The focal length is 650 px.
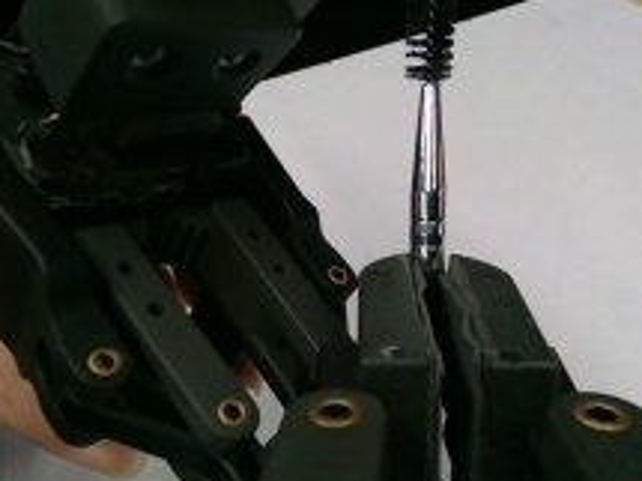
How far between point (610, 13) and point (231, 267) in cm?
46.2

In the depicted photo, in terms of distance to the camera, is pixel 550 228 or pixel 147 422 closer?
pixel 147 422

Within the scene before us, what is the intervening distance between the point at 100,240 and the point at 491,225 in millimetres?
246

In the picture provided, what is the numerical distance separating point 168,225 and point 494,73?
0.36 meters

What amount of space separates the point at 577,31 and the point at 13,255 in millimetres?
464

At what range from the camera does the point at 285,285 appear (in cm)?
14.7

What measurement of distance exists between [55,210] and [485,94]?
1.168 feet

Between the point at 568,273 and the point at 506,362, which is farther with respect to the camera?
the point at 568,273

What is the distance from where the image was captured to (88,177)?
0.13 metres

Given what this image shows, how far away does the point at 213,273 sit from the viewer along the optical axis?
154 mm

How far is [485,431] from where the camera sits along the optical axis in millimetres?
72

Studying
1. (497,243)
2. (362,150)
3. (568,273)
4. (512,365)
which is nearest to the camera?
(512,365)

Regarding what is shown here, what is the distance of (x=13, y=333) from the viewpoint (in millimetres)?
133

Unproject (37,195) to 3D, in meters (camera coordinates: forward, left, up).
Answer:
(0.132, 0.056, 0.009)

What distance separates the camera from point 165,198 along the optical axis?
0.14 meters

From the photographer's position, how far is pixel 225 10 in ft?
0.46

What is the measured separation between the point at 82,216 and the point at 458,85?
0.36 m

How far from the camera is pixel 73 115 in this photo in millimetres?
137

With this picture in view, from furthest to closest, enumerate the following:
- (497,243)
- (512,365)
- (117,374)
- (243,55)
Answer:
(497,243) > (243,55) > (117,374) > (512,365)

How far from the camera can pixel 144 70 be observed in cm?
13.7

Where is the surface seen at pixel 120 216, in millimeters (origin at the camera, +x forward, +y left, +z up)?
(141, 42, 5)

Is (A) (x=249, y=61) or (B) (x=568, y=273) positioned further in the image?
(B) (x=568, y=273)

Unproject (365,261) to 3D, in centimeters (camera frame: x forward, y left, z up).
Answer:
(32.9, -2.3, -1.1)
